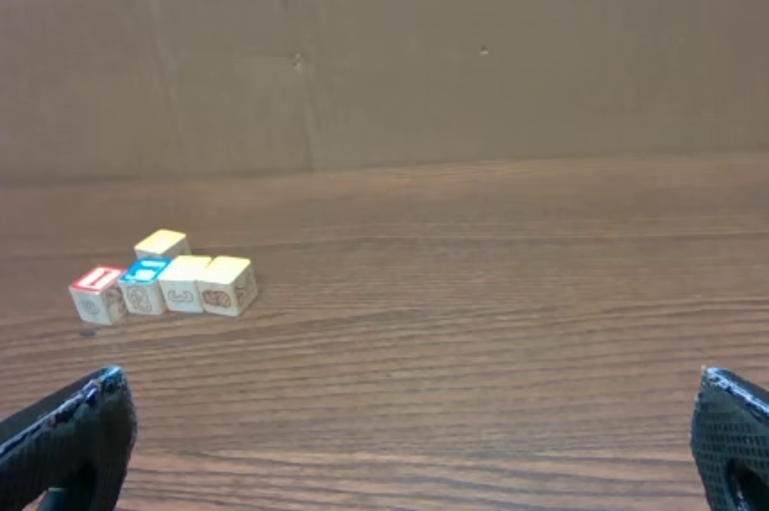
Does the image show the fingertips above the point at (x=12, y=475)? Yes.
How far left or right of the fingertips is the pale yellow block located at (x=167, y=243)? 7.8 inches left.
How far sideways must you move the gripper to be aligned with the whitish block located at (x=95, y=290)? 8.9 inches left.
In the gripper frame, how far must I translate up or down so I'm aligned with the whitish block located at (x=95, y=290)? 6.6 inches down.
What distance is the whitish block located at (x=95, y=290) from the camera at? About 16.3 inches.
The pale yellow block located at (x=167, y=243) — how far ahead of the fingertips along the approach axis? About 13.0 inches.
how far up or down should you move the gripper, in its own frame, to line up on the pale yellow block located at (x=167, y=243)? 6.4 inches down.
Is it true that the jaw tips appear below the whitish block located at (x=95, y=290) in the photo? Yes.
